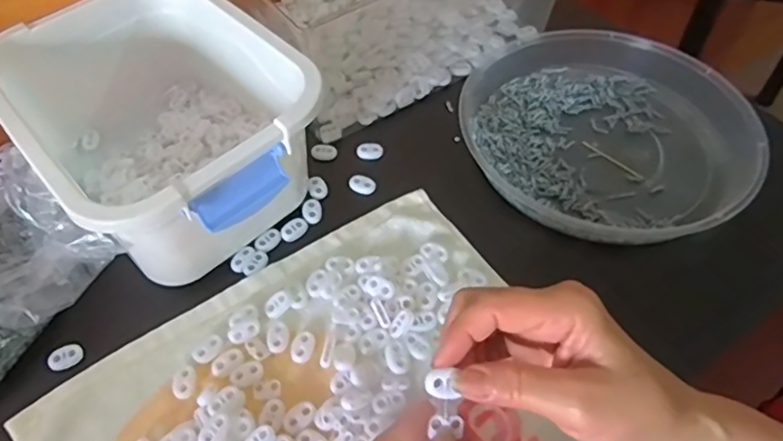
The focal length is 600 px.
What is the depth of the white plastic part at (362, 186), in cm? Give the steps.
Edge pixels: (348, 185), (376, 185)
Physical size: about 2.4 cm
Size in the image = 376 - 348 = 28 px
Distance from the camera = focal length * physical size / size in the image = 600 * 2.4 / 28 = 51.4 cm
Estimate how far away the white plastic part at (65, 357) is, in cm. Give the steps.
Edge pixels: (48, 366), (83, 348)
Physical size: about 2.8 cm
Size in the image = sqrt((83 - 48)^2 + (366 - 348)^2) = 39 px
Distance from the camera = focal length * physical size / size in the image = 600 * 2.8 / 39 = 43.1 cm
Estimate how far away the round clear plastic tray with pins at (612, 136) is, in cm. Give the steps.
Edge pixels: (457, 110), (769, 167)
Physical size: about 27.0 cm
Size in the image = sqrt((769 - 457)^2 + (167 - 110)^2) = 317 px
Distance from the camera = focal length * physical size / size in the image = 600 * 27.0 / 317 = 51.1 cm
